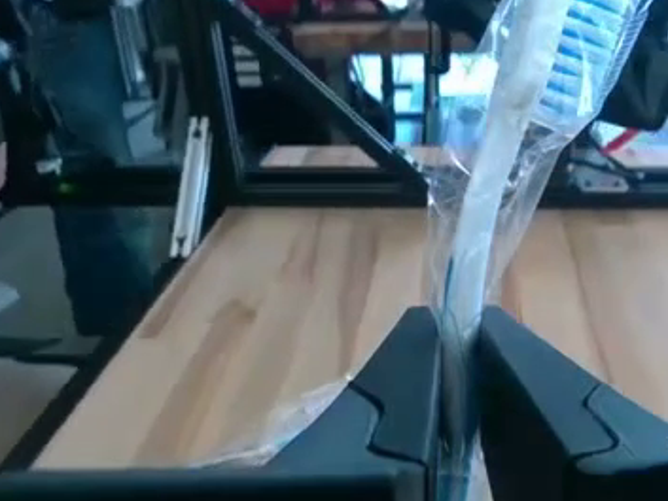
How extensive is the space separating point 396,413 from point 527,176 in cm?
5.9

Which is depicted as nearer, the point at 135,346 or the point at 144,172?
the point at 135,346

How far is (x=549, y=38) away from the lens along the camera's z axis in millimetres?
104

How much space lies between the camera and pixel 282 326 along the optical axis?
514mm

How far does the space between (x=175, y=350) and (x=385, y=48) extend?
1275 millimetres

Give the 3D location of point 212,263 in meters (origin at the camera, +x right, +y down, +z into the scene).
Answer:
(-0.114, 0.012, 0.611)

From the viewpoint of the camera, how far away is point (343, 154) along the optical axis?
2.657ft

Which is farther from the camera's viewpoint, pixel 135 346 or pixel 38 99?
pixel 38 99

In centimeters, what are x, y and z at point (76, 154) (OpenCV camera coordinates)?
(-31.1, -11.9, 78.9)

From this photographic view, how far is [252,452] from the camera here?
0.394m

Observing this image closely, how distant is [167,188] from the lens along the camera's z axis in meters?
0.753

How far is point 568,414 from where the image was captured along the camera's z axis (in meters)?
0.065

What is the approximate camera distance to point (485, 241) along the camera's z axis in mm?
105

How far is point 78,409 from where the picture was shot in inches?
17.86

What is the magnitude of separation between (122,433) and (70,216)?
0.405 meters

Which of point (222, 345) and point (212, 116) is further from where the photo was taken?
point (212, 116)

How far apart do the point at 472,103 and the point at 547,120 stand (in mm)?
14
